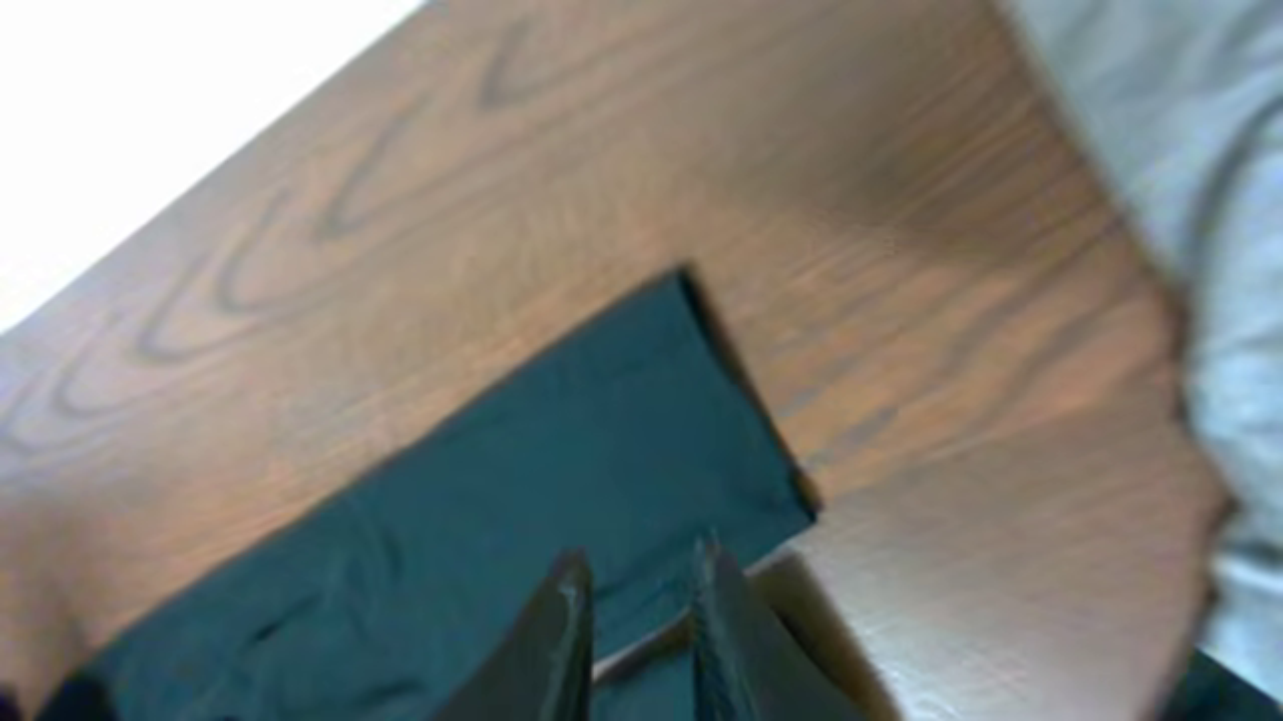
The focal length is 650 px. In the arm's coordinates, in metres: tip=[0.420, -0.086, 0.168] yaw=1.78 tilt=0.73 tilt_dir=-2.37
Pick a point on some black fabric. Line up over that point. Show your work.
Black fabric: at (612, 457)
Spot straight below the gripper: (833, 518)
Offset right in the image ~ -0.096 m
Offset up in the image ~ 0.023 m
Image right, in the arm's axes = (cos(yaw), sin(yaw)) = (cos(1.78), sin(1.78)) = (-0.208, 0.978)
Image up, in the arm's axes = (-sin(yaw), cos(yaw)) = (-0.978, -0.208)
Move = offset right * image right + offset up * image up = -0.096 * (-0.208, 0.978) + 0.023 * (-0.978, -0.208) = (-0.003, -0.099) m
Target = tip + move = (0.420, -0.086) + (-0.003, -0.099) = (0.417, -0.185) m
Distance to move = sqrt((-0.003)**2 + (-0.099)**2) = 0.099 m
Lined up before moving (within 0.02 m)? 0.099 >= 0.02, so no
